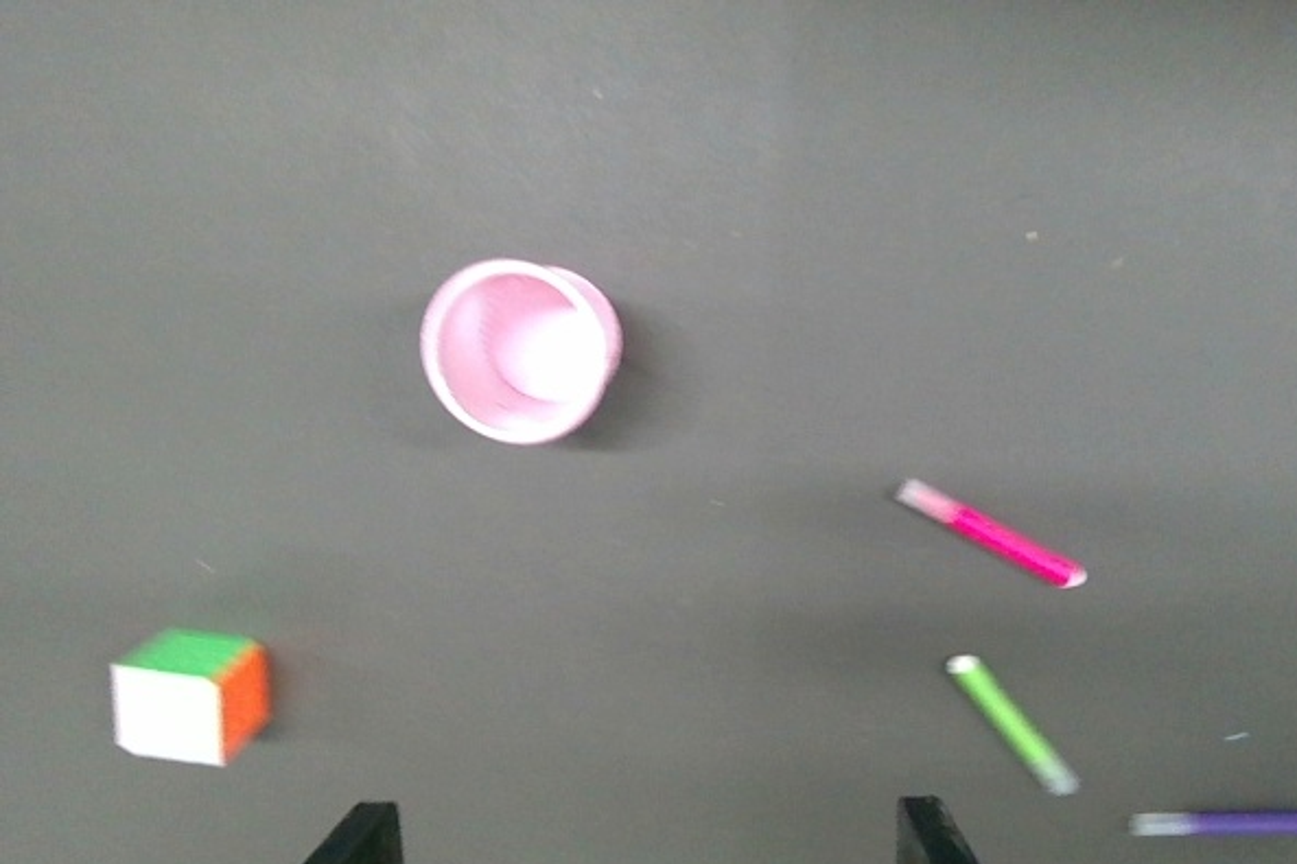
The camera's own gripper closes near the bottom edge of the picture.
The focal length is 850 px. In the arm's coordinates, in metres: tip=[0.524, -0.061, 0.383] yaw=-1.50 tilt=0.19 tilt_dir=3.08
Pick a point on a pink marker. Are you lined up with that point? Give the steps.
Pink marker: pixel (965, 519)
Spot straight below the gripper: (705, 466)
Error right in the image: about 0.165 m
Error up in the image: about -0.036 m
Image right, in the arm's axes = (cos(yaw), sin(yaw)) = (cos(-1.50), sin(-1.50)) = (0.071, -0.997)
Image up, in the arm's axes = (-sin(yaw), cos(yaw)) = (0.997, 0.071)
Move = error right * image right + error up * image up = 0.165 * (0.071, -0.997) + (-0.036) * (0.997, 0.071) = (-0.024, -0.167) m
New position = tip + move = (0.524, -0.061) + (-0.024, -0.167) = (0.500, -0.228) m
Length of the move = sqrt((-0.024)^2 + (-0.167)^2) = 0.169 m
Lined up (within 0.02 m)? 0.169 >= 0.02, so no
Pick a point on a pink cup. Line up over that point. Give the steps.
Pink cup: pixel (521, 337)
Spot straight below the gripper: (705, 466)
Error right in the image: about -0.106 m
Error up in the image: about 0.082 m
Image right, in the arm's axes = (cos(yaw), sin(yaw)) = (cos(-1.50), sin(-1.50)) = (0.071, -0.997)
Image up, in the arm's axes = (-sin(yaw), cos(yaw)) = (0.997, 0.071)
Move = error right * image right + error up * image up = -0.106 * (0.071, -0.997) + 0.082 * (0.997, 0.071) = (0.074, 0.112) m
New position = tip + move = (0.524, -0.061) + (0.074, 0.112) = (0.598, 0.051) m
Length of the move = sqrt(0.074^2 + 0.112^2) = 0.134 m
Lined up before moving (within 0.02 m)? 0.134 >= 0.02, so no
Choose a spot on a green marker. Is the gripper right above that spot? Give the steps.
Green marker: pixel (970, 672)
Spot straight below the gripper: (705, 466)
Error right in the image: about 0.173 m
Error up in the image: about -0.141 m
Image right, in the arm's axes = (cos(yaw), sin(yaw)) = (cos(-1.50), sin(-1.50)) = (0.071, -0.997)
Image up, in the arm's axes = (-sin(yaw), cos(yaw)) = (0.997, 0.071)
Move = error right * image right + error up * image up = 0.173 * (0.071, -0.997) + (-0.141) * (0.997, 0.071) = (-0.128, -0.182) m
New position = tip + move = (0.524, -0.061) + (-0.128, -0.182) = (0.396, -0.243) m
Length of the move = sqrt((-0.128)^2 + (-0.182)^2) = 0.223 m
Lined up (within 0.02 m)? 0.223 >= 0.02, so no
